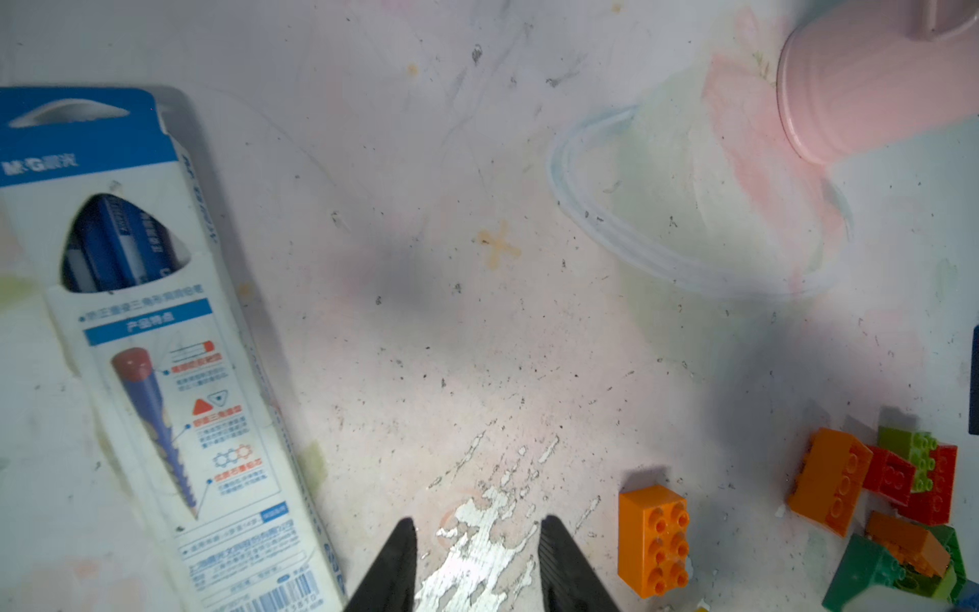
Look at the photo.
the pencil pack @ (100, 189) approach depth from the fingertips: 5.6 cm
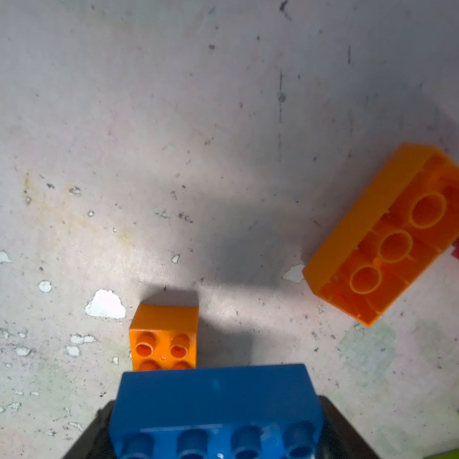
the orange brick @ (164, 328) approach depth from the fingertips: 3.8 cm
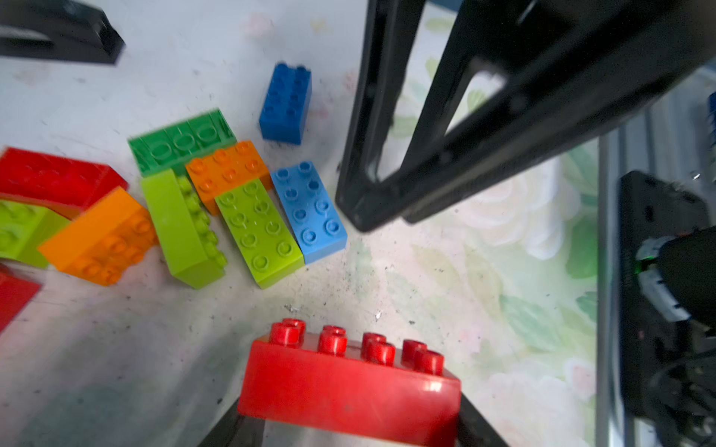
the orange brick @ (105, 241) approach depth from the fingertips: 5.9 cm
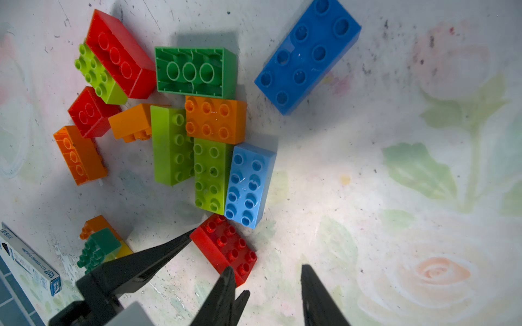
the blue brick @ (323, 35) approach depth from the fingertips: 7.3 cm
